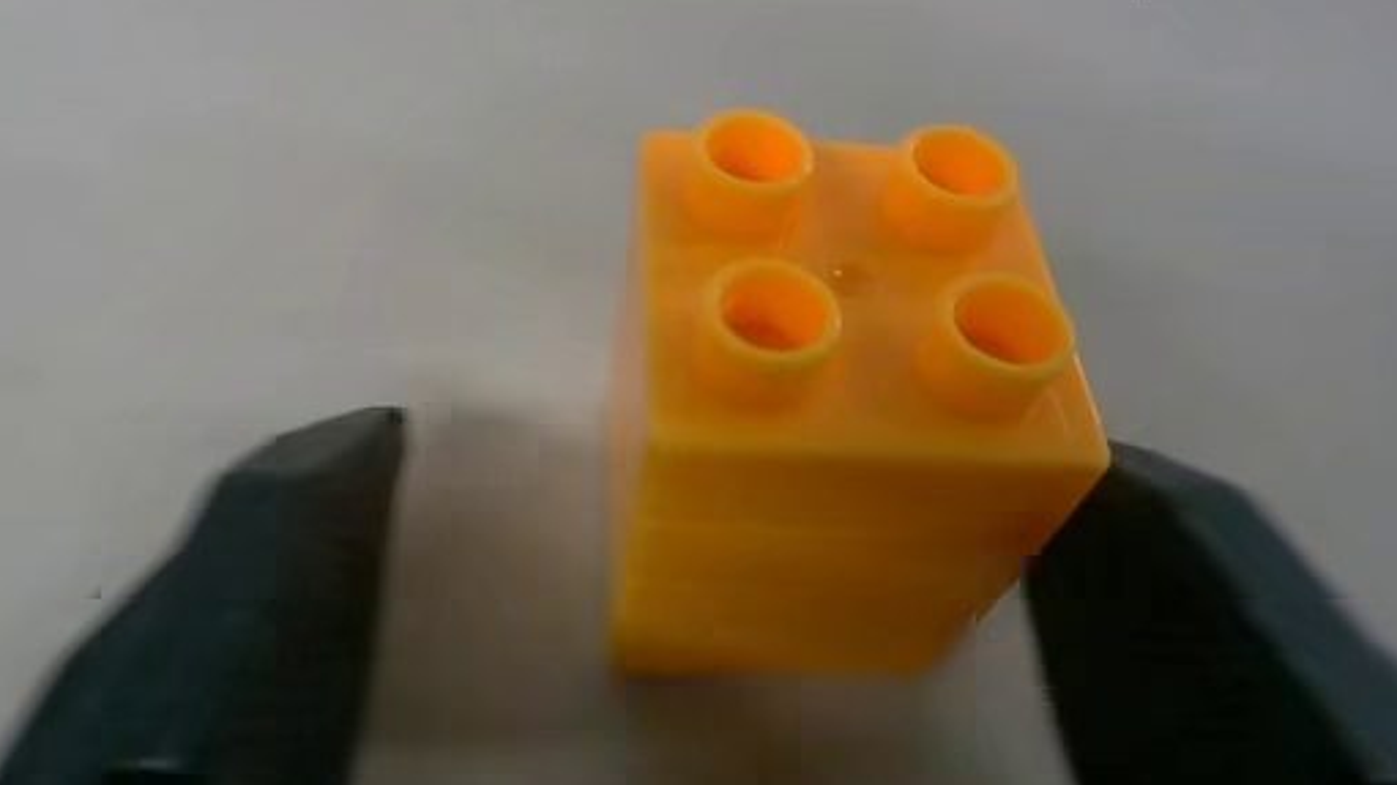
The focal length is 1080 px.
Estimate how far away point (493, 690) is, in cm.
9.2
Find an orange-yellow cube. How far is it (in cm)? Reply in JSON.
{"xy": [854, 422], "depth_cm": 7.5}
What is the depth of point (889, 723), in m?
0.09
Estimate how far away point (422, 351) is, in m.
0.12
